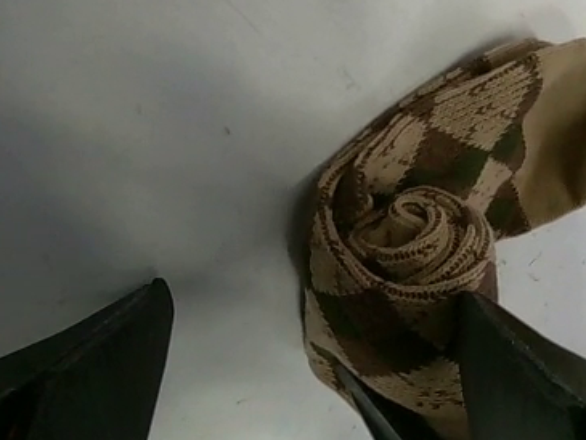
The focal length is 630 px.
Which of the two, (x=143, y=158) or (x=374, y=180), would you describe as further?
(x=374, y=180)

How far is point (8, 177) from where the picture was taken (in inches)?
4.65

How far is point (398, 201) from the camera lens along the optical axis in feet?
0.536

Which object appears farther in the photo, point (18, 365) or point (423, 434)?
point (423, 434)

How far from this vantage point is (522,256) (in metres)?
0.279

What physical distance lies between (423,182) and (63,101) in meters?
0.099

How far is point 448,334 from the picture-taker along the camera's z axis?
152 mm

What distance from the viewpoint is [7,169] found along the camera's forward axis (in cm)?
11.7

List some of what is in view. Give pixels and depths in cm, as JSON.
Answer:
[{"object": "tight roll", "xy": [423, 243], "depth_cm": 15.2}]

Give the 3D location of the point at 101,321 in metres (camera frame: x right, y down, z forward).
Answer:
(-0.035, 0.019, 0.118)

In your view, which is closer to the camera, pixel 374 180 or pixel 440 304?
pixel 440 304

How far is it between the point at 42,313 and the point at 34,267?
1.3cm

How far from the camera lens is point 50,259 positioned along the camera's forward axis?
0.133 m

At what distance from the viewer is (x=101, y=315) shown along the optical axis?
0.398 ft

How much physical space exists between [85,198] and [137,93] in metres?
0.024

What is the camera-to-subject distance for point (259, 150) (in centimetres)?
15.1

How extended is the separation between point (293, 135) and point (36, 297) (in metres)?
0.068

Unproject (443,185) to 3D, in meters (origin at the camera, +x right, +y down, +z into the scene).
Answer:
(0.044, -0.010, 0.179)
